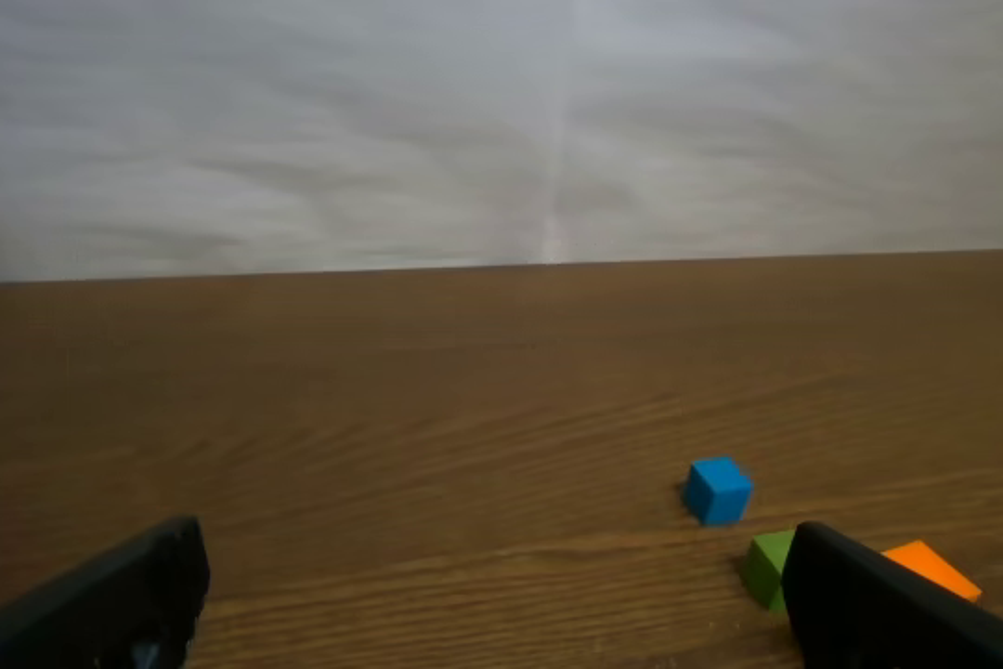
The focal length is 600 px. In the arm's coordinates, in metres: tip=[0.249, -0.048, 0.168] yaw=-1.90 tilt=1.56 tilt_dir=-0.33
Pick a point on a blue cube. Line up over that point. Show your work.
Blue cube: at (719, 487)
Spot straight below the gripper: below the picture
Gap right in the picture ≈ 0.130 m
Gap up in the picture ≈ 0.201 m
Picture right, in the arm's axes = (cos(yaw), sin(yaw)) = (cos(-1.90), sin(-1.90)) = (-0.323, -0.946)
Picture up, in the arm's axes = (-sin(yaw), cos(yaw)) = (0.946, -0.323)
Move = gap right × picture right + gap up × picture up = 0.130 × (-0.323, -0.946) + 0.201 × (0.946, -0.323) = (0.148, -0.188) m
New position = tip + move = (0.249, -0.048) + (0.148, -0.188) = (0.397, -0.236) m
Distance to move = √(0.148² + (-0.188)²) = 0.239 m
Lined up before the move (within 0.02 m)? 0.239 ≥ 0.02, so no
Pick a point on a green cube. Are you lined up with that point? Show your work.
Green cube: at (766, 562)
Spot straight below the gripper: below the picture
Gap right in the picture ≈ 0.139 m
Gap up in the picture ≈ 0.149 m
Picture right, in the arm's axes = (cos(yaw), sin(yaw)) = (cos(-1.90), sin(-1.90)) = (-0.323, -0.946)
Picture up, in the arm's axes = (-sin(yaw), cos(yaw)) = (0.946, -0.323)
Move = gap right × picture right + gap up × picture up = 0.139 × (-0.323, -0.946) + 0.149 × (0.946, -0.323) = (0.096, -0.180) m
New position = tip + move = (0.249, -0.048) + (0.096, -0.180) = (0.345, -0.228) m
Distance to move = √(0.096² + (-0.180)²) = 0.204 m
Lined up (within 0.02 m)? 0.204 ≥ 0.02, so no
